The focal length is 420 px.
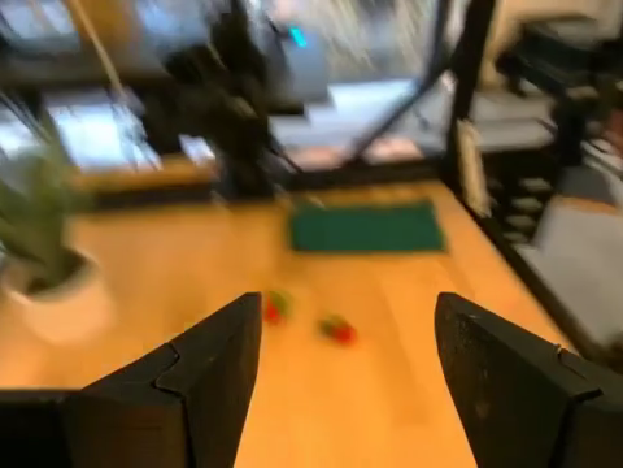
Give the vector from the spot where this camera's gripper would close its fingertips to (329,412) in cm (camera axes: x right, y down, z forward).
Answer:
(0.7, 16.2, 31.7)

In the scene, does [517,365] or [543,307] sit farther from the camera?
[543,307]

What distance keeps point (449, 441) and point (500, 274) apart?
265mm

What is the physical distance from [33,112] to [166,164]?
1.179ft

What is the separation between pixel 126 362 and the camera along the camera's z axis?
18.95 inches

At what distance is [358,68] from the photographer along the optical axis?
3.619 metres

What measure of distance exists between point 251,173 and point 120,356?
1.170 ft

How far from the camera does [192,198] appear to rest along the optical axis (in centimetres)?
73.5

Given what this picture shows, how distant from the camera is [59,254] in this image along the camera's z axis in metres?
0.470

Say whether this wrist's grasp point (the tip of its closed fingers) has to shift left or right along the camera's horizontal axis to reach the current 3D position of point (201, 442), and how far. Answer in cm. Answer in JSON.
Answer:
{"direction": "left", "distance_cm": 2.7}

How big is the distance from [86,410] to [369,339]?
0.482m

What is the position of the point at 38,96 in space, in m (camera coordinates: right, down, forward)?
(-0.588, -0.294, 0.898)

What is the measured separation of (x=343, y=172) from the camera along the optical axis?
2.524 ft

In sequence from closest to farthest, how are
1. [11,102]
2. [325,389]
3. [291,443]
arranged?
[291,443] < [325,389] < [11,102]

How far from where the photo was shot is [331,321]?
516 millimetres

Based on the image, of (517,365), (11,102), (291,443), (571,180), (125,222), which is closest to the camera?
(517,365)

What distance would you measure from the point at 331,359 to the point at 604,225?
198.2 centimetres

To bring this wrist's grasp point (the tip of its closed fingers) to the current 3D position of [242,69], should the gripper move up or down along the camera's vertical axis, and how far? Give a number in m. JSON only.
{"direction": "up", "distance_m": 0.234}

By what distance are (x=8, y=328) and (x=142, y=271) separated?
17.2cm

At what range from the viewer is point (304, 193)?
749 mm

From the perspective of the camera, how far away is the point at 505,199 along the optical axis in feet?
2.667

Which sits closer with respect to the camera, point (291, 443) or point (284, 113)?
point (291, 443)

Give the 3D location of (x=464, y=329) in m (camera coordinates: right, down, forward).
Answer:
(0.032, 0.020, 0.087)

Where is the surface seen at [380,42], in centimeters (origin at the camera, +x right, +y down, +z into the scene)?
(58.5, -161.8, 354.9)

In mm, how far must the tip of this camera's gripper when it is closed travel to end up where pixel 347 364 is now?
385

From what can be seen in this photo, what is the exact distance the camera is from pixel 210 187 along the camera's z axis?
75.7 centimetres

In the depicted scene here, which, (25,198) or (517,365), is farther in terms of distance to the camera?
(25,198)
